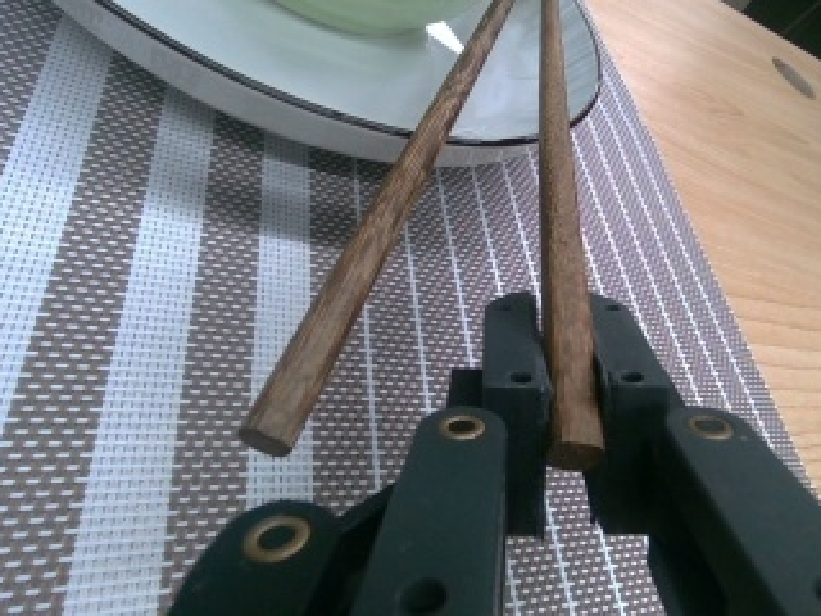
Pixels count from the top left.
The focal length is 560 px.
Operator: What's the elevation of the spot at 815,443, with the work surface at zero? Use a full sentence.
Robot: Measured up from the work surface, the spot at 815,443 is at 0.0cm.
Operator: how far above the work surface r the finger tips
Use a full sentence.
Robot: The fingertips are 2.5cm off the work surface.
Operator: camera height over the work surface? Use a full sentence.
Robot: The lens's height over the work surface is 10.4cm.
